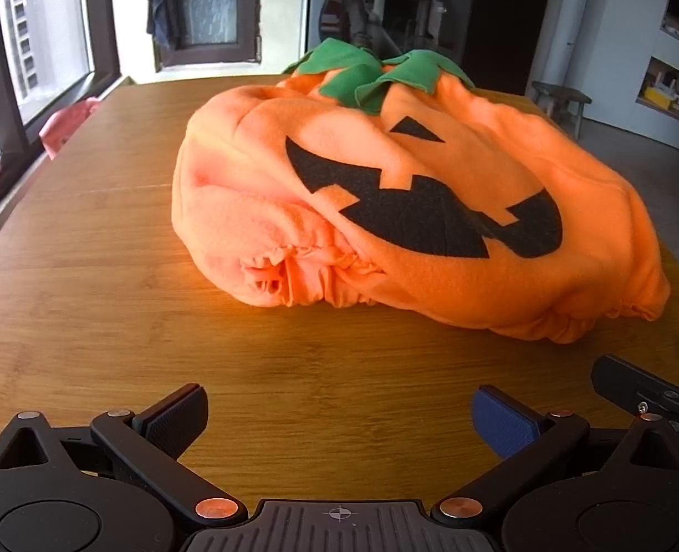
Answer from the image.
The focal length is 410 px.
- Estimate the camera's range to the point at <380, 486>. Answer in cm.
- 16.4 cm.
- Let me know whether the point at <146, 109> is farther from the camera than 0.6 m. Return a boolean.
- false
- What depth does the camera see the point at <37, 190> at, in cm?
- 31.1 cm.
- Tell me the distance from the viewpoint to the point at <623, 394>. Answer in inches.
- Close to 5.9 in.
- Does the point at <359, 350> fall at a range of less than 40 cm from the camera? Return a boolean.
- true
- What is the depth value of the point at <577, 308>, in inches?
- 7.9 in, roughly.
